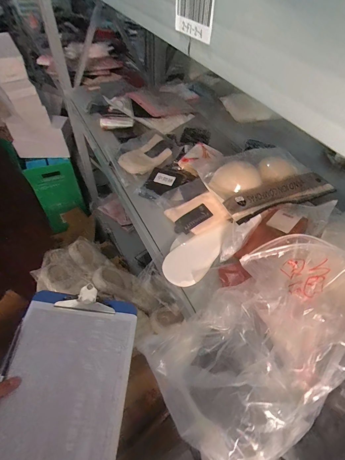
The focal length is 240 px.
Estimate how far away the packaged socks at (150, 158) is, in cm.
68.7
